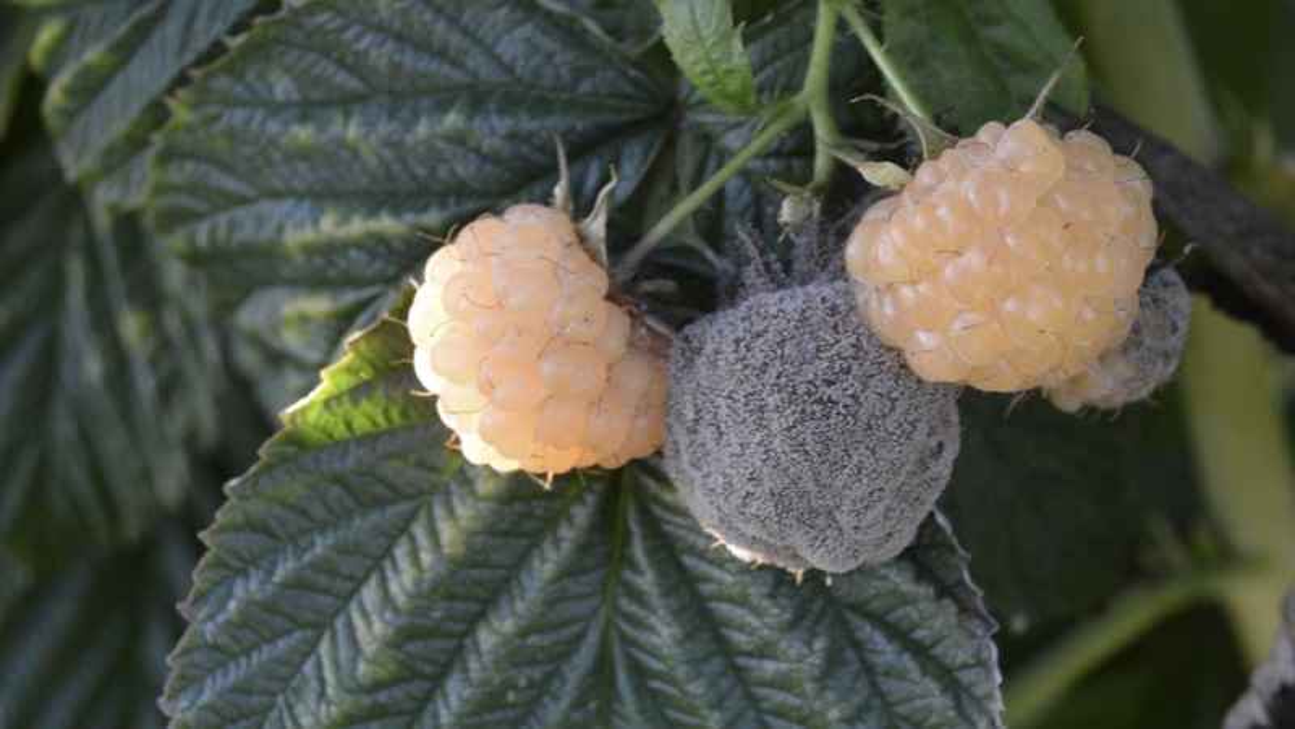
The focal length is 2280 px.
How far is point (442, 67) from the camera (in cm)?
16.9
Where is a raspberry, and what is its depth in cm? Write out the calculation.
Position in the image: (1009, 258)
Edge pixels: (866, 316), (1148, 200)
Span in pixels = √((1148 - 866)² + (316 - 200)²) = 305 px
Actual span ≈ 1.9 cm
Depth = focal length · actual span / span in pixels = 2280 · 1.9 / 305 = 14.2 cm
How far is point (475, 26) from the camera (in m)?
0.168
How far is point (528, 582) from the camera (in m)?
0.166
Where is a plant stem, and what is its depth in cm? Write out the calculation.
Position in the image: (711, 187)
Edge pixels: (617, 271), (803, 102)
Span in pixels = √((803 - 617)² + (271 - 102)²) = 251 px
Actual span ≈ 1.6 cm
Depth = focal length · actual span / span in pixels = 2280 · 1.6 / 251 = 14.5 cm
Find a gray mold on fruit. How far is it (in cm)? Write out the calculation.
Position in the image: (805, 431)
Edge pixels: (682, 334), (918, 522)
Span in pixels = √((918 - 682)² + (522 - 334)²) = 302 px
Actual span ≈ 1.9 cm
Depth = focal length · actual span / span in pixels = 2280 · 1.9 / 302 = 14.3 cm
